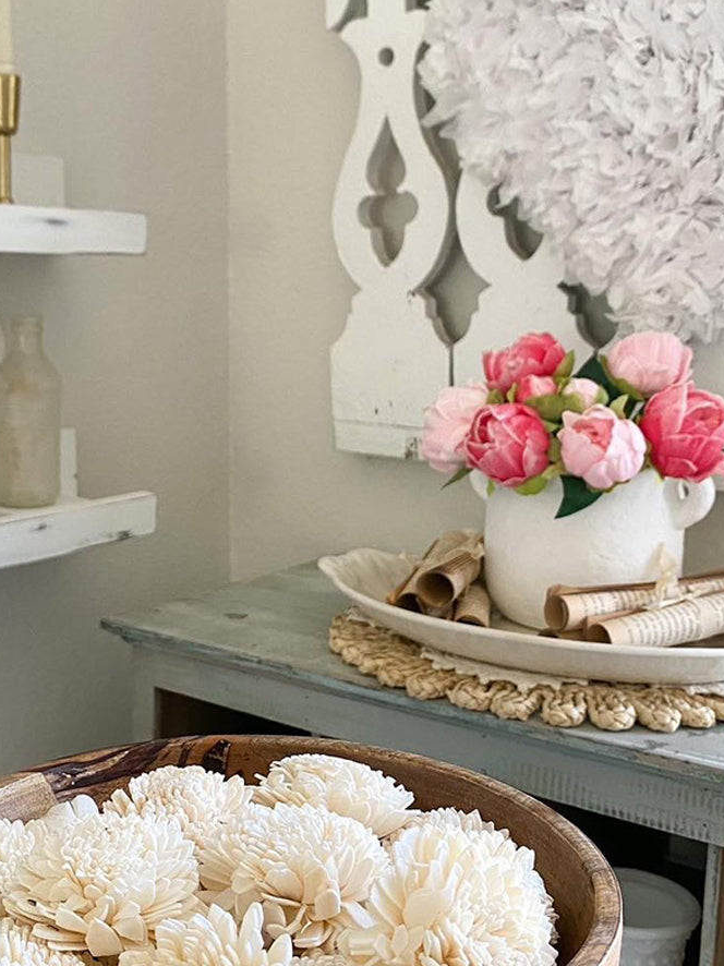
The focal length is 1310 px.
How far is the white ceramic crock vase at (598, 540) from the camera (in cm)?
112.7
